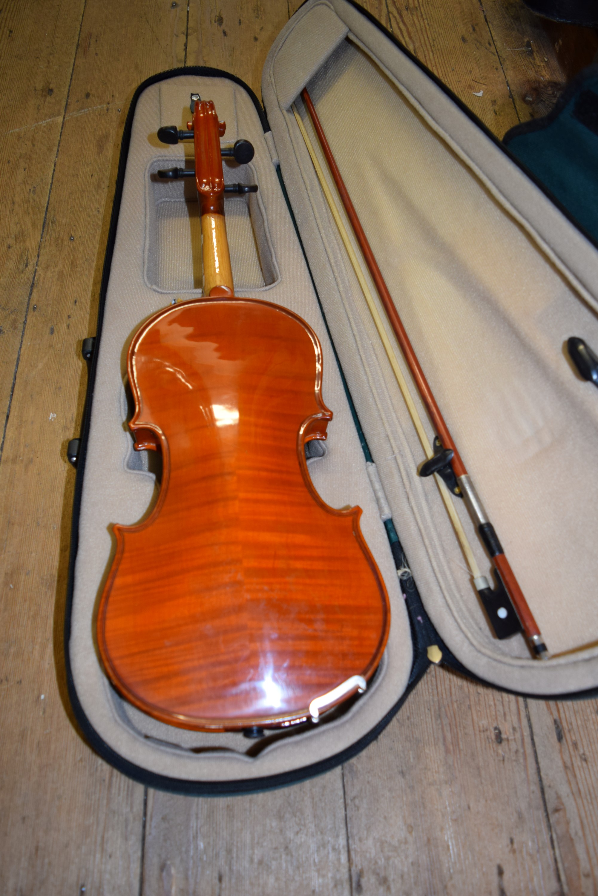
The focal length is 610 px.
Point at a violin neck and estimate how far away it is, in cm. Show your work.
Location: (211, 199)
Edges: (203, 100), (218, 294)
Span in pixels = sqrt((218 - 203)^2 + (294 - 100)^2) = 195 px
Physical span: about 20.5 cm
Depth = focal length * physical span / span in pixels = 610 * 20.5 / 195 = 64.1 cm
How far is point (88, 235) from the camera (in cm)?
83.7
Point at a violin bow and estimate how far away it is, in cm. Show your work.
Location: (446, 443)
Edges: (302, 93), (540, 658)
Span in pixels = sqrt((540 - 302)^2 + (658 - 93)^2) = 613 px
Physical span: about 55.2 cm
Depth = focal length * physical span / span in pixels = 610 * 55.2 / 613 = 54.9 cm
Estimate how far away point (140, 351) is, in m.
0.540
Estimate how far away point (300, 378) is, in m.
0.562
